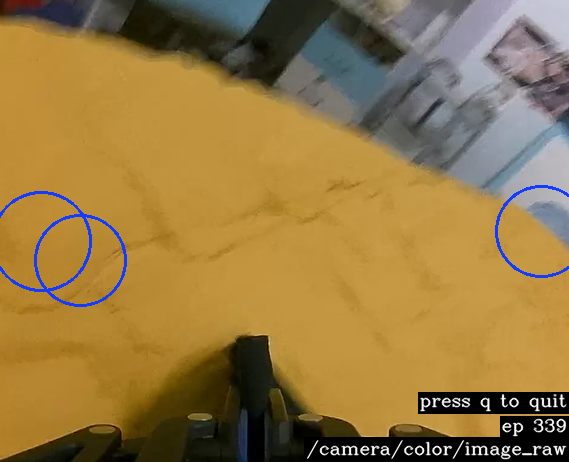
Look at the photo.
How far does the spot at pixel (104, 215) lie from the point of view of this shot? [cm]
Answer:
Maybe 25.7 centimetres.
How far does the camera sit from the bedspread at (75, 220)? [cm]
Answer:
Its depth is about 23.7 centimetres.
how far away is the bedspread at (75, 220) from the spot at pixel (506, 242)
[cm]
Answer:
Around 88.6 centimetres.
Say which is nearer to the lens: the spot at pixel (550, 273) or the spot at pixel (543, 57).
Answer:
Going with the spot at pixel (550, 273).
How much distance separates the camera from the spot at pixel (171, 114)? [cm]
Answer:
The camera is 35.4 centimetres from the spot at pixel (171, 114).
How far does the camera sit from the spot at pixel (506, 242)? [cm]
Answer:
Close to 88.6 centimetres.
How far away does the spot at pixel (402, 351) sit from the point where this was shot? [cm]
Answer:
Its depth is about 37.9 centimetres.
